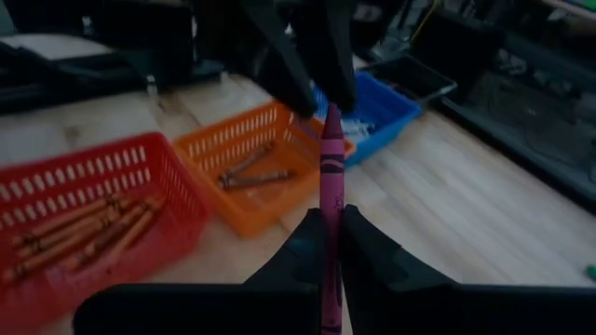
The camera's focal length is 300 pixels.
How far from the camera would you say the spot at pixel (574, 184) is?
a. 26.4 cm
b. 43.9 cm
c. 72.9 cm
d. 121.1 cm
b.

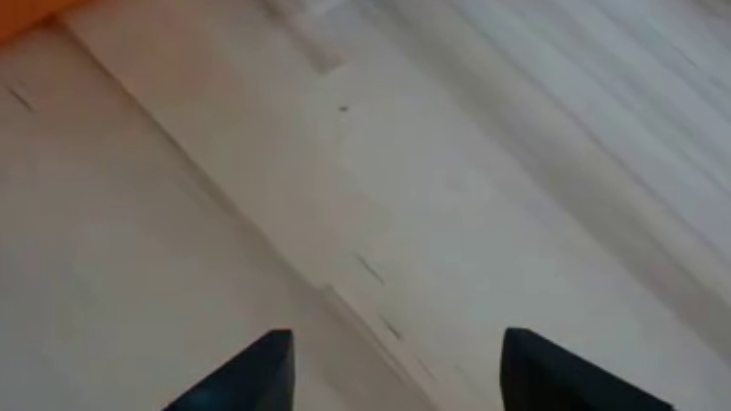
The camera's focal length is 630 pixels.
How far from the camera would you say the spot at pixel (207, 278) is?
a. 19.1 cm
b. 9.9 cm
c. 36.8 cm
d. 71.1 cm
a.

